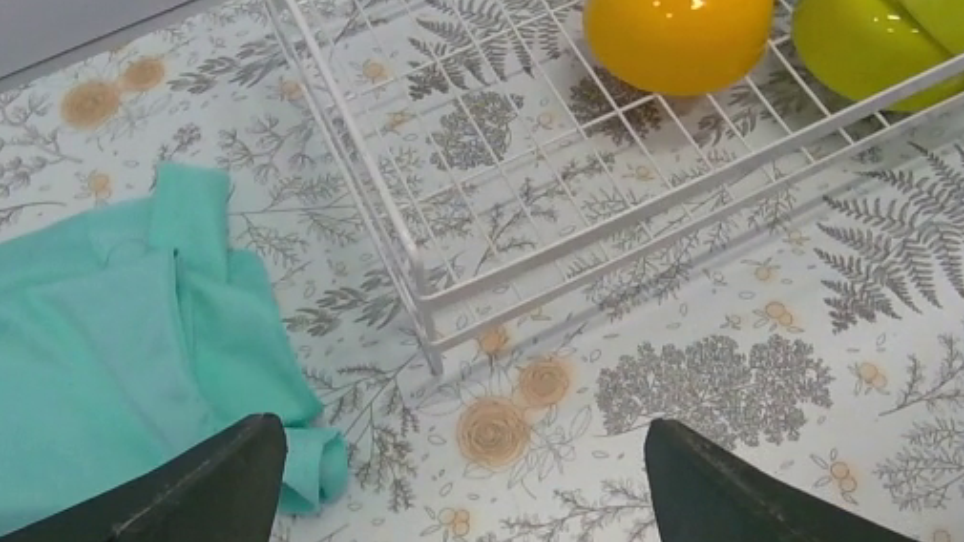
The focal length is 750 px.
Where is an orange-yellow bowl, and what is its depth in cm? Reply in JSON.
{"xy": [678, 20], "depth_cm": 40.0}
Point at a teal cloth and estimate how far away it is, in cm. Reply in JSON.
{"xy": [50, 363], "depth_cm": 41.5}
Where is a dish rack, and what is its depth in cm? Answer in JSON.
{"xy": [516, 178], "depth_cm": 47.0}
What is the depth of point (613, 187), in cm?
46.5
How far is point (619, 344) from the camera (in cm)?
42.9
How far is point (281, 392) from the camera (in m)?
0.393
